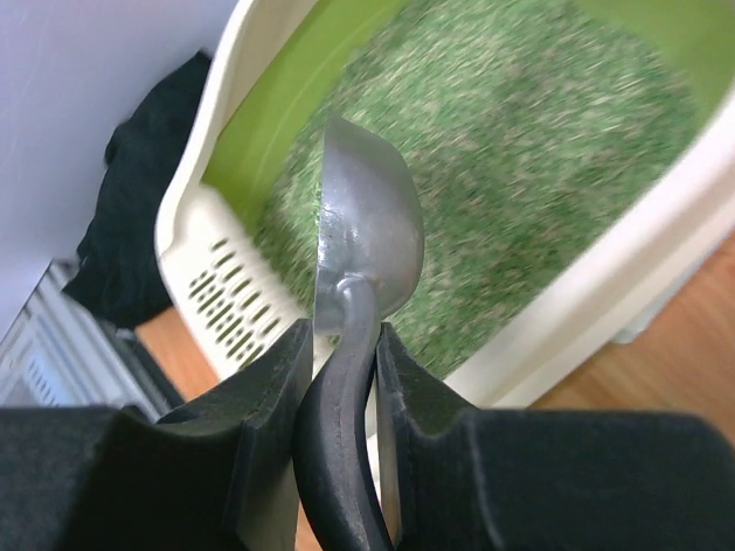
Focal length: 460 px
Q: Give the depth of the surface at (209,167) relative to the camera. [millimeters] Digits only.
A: 329
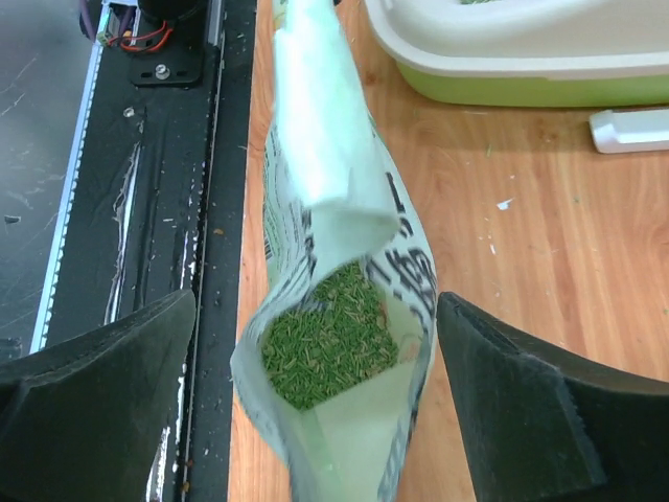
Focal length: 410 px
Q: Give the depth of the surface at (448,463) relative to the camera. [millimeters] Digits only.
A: 291
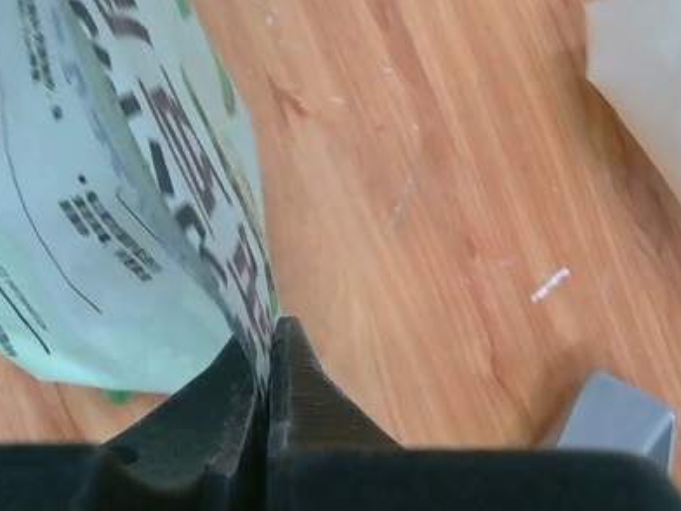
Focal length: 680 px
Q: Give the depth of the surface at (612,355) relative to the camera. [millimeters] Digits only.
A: 355
